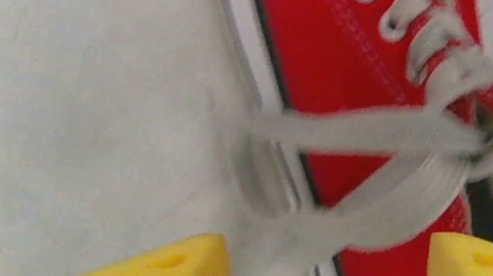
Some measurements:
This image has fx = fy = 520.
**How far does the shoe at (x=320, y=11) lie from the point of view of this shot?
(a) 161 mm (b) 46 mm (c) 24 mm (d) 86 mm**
a

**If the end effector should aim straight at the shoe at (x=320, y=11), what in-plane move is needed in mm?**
left 2 mm / up 17 mm

